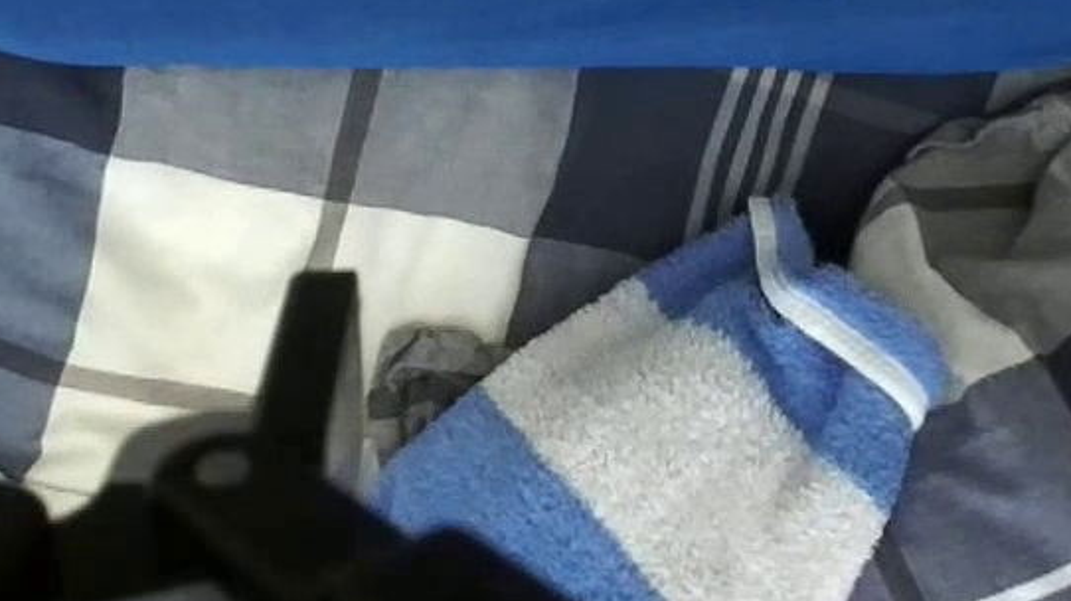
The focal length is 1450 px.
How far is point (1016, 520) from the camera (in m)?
0.42
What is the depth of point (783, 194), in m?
0.51
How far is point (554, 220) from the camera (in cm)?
50.3
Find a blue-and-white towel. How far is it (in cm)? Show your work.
Location: (672, 451)
Edges: (538, 338), (888, 514)
Size in pixels = √((888 − 538)² + (514 − 338)²) = 392 px
True size ≈ 12.3 cm
Distance = focal length × true size ÷ size in pixels = 1450 × 12.3 ÷ 392 = 45.5 cm
